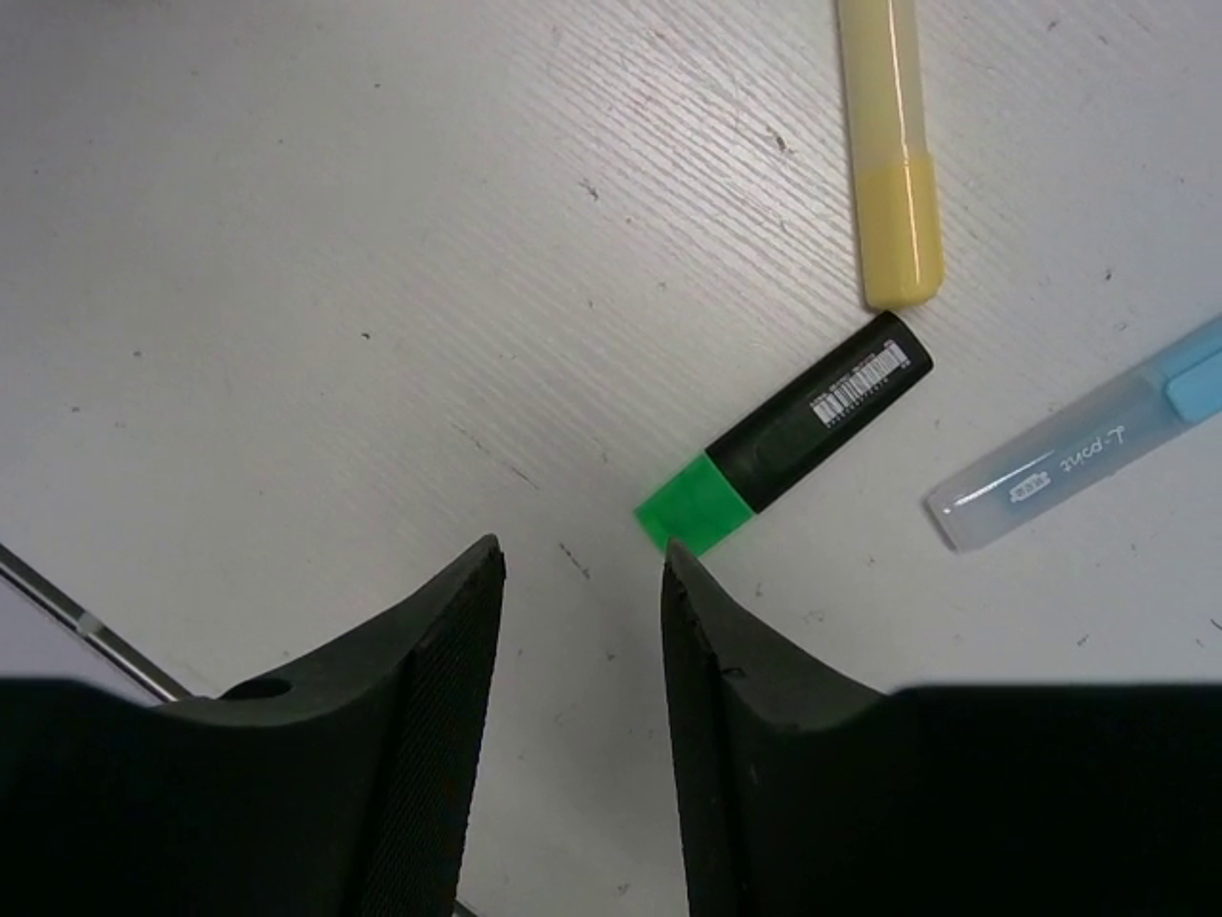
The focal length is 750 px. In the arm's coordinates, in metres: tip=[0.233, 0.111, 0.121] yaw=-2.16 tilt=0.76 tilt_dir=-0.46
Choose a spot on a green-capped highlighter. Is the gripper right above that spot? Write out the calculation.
Green-capped highlighter: pixel (793, 455)
Spot straight below the gripper: (632, 473)
Offset right in the image: about 0.052 m
Offset up in the image: about 0.009 m
Image right, in the arm's axes = (cos(yaw), sin(yaw)) = (cos(-2.16), sin(-2.16)) = (-0.556, -0.831)
Image up, in the arm's axes = (-sin(yaw), cos(yaw)) = (0.831, -0.556)
Move = offset right * image right + offset up * image up = 0.052 * (-0.556, -0.831) + 0.009 * (0.831, -0.556) = (-0.021, -0.048) m
Target = tip + move = (0.233, 0.111) + (-0.021, -0.048) = (0.212, 0.063) m
Length of the move = sqrt((-0.021)^2 + (-0.048)^2) = 0.052 m
Lined up (within 0.02 m)? 0.052 >= 0.02, so no
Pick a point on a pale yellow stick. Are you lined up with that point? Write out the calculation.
Pale yellow stick: pixel (892, 144)
Spot straight below the gripper: (632, 473)
Offset right in the image: about 0.077 m
Offset up in the image: about 0.102 m
Image right, in the arm's axes = (cos(yaw), sin(yaw)) = (cos(-2.16), sin(-2.16)) = (-0.556, -0.831)
Image up, in the arm's axes = (-sin(yaw), cos(yaw)) = (0.831, -0.556)
Move = offset right * image right + offset up * image up = 0.077 * (-0.556, -0.831) + 0.102 * (0.831, -0.556) = (0.042, -0.121) m
Target = tip + move = (0.233, 0.111) + (0.042, -0.121) = (0.275, -0.010) m
Length of the move = sqrt(0.042^2 + (-0.121)^2) = 0.128 m
Lined up (within 0.02 m)? 0.128 >= 0.02, so no
